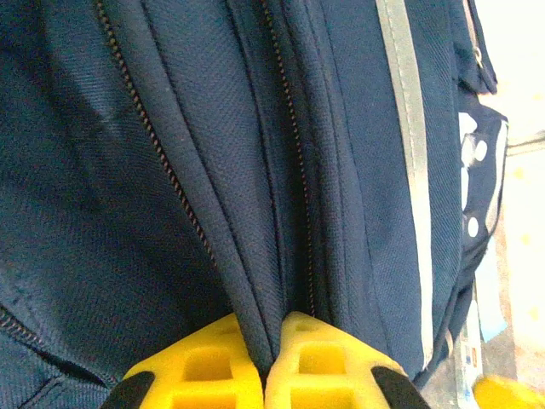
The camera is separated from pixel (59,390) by 0.09 metres.
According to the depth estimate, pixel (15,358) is 0.08 metres from the camera.
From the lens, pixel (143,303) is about 0.09 metres away.
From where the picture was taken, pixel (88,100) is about 0.08 metres away.
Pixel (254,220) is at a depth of 0.07 metres.
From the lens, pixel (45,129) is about 0.08 metres away.
